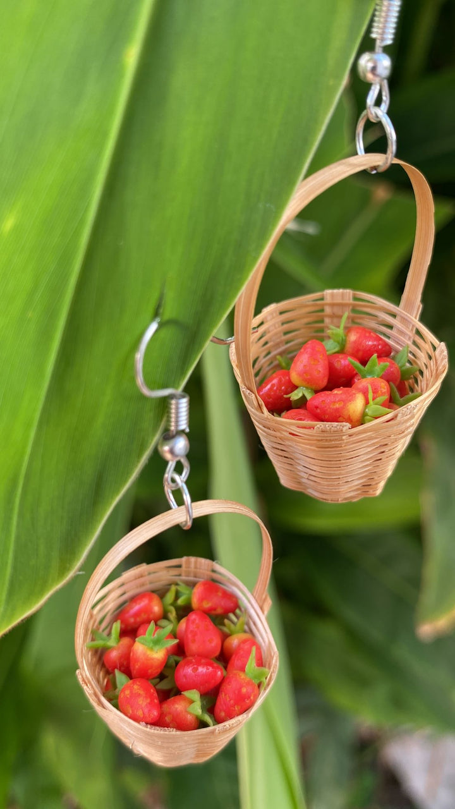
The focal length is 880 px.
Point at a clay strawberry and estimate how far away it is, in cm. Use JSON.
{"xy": [346, 406], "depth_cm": 9.7}
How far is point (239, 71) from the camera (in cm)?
8.9
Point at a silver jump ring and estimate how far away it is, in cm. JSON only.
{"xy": [388, 135], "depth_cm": 10.2}
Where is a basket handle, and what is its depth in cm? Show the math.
Position in the image: (297, 206)
Edge pixels: (234, 326), (426, 182)
Apparent span = √((426 − 234)² + (326 − 182)²) = 240 px
Physical span ≈ 2.7 cm
Distance = focal length × physical span ÷ apparent span = 880 × 2.7 ÷ 240 = 9.9 cm
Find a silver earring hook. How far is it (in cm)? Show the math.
Position in the image: (175, 429)
Edge pixels: (158, 304), (189, 528)
Apparent span = √((189 − 158)² + (528 − 304)²) = 226 px
Physical span ≈ 2.4 cm
Distance = focal length × physical span ÷ apparent span = 880 × 2.4 ÷ 226 = 9.3 cm
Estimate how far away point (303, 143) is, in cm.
8.8
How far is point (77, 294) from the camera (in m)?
0.088
